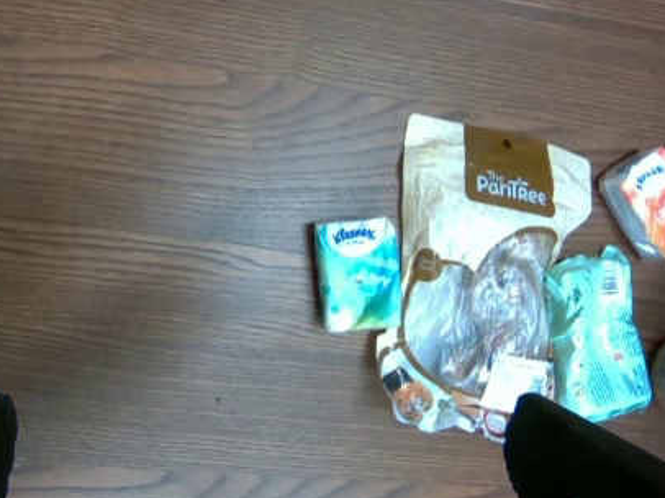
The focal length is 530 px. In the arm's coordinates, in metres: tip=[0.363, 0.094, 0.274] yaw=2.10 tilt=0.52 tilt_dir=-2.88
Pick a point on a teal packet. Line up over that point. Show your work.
Teal packet: pixel (603, 389)
Where the gripper would land: (191, 291)
Gap right in the image ≈ 0.300 m
Gap up in the image ≈ -0.070 m
Image right, in the arm's axes = (cos(yaw), sin(yaw)) = (cos(2.10), sin(2.10)) = (-0.505, 0.863)
Image up, in the arm's axes = (-sin(yaw), cos(yaw)) = (-0.863, -0.505)
Move = gap right × image right + gap up × image up = 0.300 × (-0.505, 0.863) + (-0.070) × (-0.863, -0.505) = (-0.091, 0.294) m
New position = tip + move = (0.363, 0.094) + (-0.091, 0.294) = (0.272, 0.388) m
Length of the move = √((-0.091)² + 0.294²) = 0.308 m
Lined up already (within 0.02 m)? 0.308 ≥ 0.02, so no
